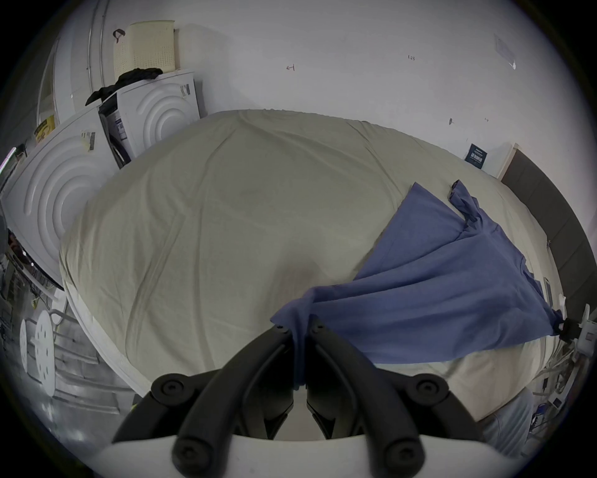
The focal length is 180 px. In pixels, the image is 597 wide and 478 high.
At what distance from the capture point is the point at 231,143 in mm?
442

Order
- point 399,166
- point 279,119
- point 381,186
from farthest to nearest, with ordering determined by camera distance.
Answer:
point 279,119 → point 399,166 → point 381,186

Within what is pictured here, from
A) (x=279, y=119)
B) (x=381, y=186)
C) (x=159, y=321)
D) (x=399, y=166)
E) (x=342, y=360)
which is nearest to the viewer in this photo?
(x=342, y=360)

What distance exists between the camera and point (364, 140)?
0.517 metres

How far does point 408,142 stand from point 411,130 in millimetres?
353

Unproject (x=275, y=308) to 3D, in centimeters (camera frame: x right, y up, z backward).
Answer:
(-2.5, -7.4, -18.0)

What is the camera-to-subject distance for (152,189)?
309mm

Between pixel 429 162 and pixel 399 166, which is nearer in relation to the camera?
pixel 399 166

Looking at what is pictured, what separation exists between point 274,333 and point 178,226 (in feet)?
0.838

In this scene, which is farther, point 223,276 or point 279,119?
point 279,119

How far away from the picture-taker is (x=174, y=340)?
5.63 inches

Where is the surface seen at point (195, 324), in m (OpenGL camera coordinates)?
(-0.114, -0.093, -0.160)

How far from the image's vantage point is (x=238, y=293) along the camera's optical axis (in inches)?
7.39

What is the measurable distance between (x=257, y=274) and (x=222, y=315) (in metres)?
0.063

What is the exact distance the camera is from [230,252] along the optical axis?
0.728ft

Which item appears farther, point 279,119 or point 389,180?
point 279,119

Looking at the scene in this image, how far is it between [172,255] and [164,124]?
935mm

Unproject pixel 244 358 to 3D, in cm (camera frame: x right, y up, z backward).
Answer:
(-2.3, -5.0, -6.1)

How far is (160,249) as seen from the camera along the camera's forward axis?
0.216 metres

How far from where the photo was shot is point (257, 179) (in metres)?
0.324

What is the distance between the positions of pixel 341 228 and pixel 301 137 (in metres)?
0.365

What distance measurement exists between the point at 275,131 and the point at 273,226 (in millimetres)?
418

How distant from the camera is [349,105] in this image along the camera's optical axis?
0.794 m
